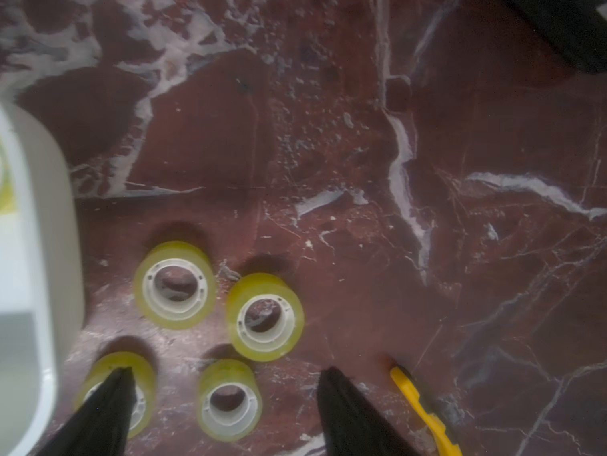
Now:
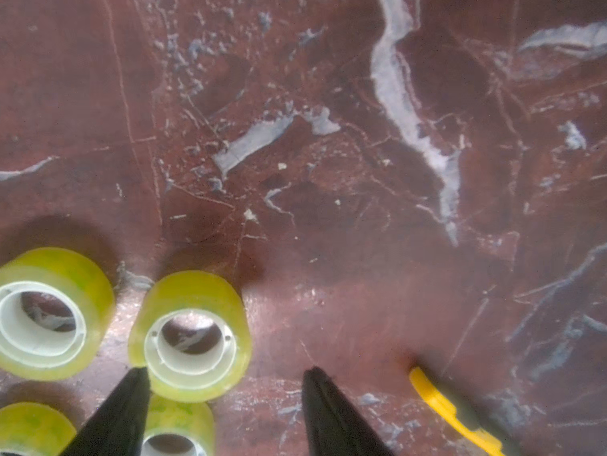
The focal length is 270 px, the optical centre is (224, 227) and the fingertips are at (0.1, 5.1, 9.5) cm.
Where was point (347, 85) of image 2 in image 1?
[375, 180]
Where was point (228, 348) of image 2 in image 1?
[285, 328]
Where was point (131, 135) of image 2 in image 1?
[251, 183]
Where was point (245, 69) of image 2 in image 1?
[322, 160]
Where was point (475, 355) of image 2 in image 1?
[432, 365]
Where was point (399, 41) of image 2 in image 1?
[405, 162]
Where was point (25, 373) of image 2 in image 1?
[158, 321]
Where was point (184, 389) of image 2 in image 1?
[254, 350]
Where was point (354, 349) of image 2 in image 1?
[357, 346]
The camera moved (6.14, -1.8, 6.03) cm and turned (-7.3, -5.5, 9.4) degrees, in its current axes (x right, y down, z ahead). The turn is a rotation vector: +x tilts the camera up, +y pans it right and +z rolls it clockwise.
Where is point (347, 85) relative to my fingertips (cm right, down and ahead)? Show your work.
In image 1: (375, 180)
Lens distortion: small
Corrected for the turn = (375, 180) rotated by (7.3, 5.5, -9.4) degrees = (404, 110)
Parallax in x = 404 - 347 = 57 px
Pixels from centre = 404 - 224 = 180 px
Depth = (focal length * move right - pixels from centre * move ahead) / parallax = (270 * 6.14 - 180 * 6.03) / 57 = (1657.8 - 1085.4) / 57 = 572.4 / 57 = 10.0 cm
Right of the camera: about 4.6 cm
Down from the camera: about -4.9 cm
Offset = (right, down, depth) - fingertips = (4.6, -4.9, 10.0) - (0.1, 5.1, 9.5) = (4.5, -10.0, 0.5) cm
Between the fingers? no
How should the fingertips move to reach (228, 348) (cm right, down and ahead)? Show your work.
In image 1: (285, 328)
Lens distortion: small
Corrected for the turn = (285, 328) rotated by (7.3, 5.5, -9.4) degrees = (323, 280)
Parallax in x = 323 - 228 = 95 px
Pixels from centre = 323 - 224 = 99 px
Depth = (focal length * move right - pixels from centre * move ahead) / parallax = (270 * 6.14 - 99 * 6.03) / 95 = (1657.8 - 596.97) / 95 = 1060.83 / 95 = 11.2 cm
Right of the camera: about 0.2 cm
Down from the camera: about 4.6 cm
Offset = (right, down, depth) - fingertips = (0.2, 4.6, 11.2) - (0.1, 5.1, 9.5) = (0.1, -0.5, 1.7) cm
Between the fingers? no
